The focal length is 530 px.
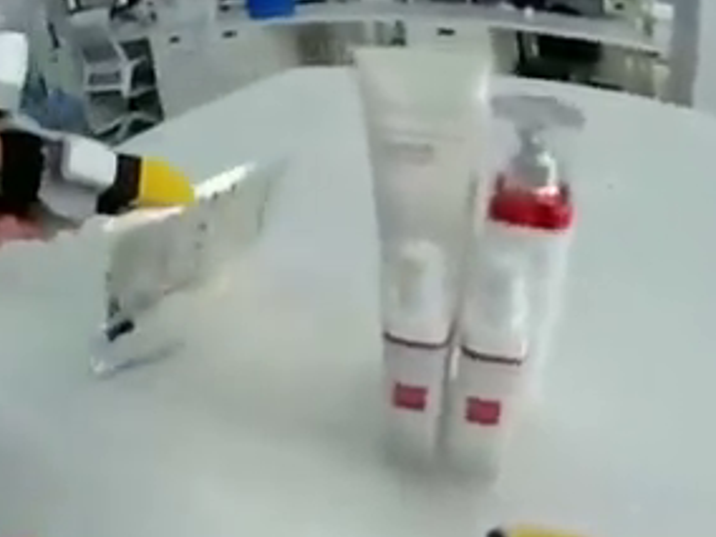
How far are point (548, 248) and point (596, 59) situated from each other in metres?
3.231

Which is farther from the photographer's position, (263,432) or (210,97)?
(210,97)

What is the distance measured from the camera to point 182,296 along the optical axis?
38.7 centimetres

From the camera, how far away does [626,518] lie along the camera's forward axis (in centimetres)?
21.6

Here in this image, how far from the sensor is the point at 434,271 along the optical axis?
20.1cm

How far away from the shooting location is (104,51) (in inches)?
119.47

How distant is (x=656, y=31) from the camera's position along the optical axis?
12.171ft

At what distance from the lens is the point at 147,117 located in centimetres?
331.6

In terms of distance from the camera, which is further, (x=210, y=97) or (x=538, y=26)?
(x=210, y=97)

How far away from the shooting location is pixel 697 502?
0.216 meters

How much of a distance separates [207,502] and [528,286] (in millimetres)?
179

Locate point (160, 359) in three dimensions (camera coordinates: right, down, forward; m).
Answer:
(-0.130, 0.059, 0.328)

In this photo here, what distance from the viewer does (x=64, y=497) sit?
23.0 cm

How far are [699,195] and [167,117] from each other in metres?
3.013

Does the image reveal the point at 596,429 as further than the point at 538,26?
No

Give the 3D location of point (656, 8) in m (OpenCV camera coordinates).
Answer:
(2.777, -2.341, 3.798)

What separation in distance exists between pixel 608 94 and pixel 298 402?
3.183 ft

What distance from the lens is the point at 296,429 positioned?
0.276 m

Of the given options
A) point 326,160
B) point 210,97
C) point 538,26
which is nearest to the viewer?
point 326,160

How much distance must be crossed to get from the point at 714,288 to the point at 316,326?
0.337m

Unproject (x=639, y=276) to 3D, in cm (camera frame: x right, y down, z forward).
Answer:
(23.5, 0.2, 39.5)

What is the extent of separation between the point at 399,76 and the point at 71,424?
26.6 cm

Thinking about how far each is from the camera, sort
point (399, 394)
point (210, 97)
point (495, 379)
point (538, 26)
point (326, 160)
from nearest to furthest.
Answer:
point (495, 379)
point (399, 394)
point (326, 160)
point (538, 26)
point (210, 97)
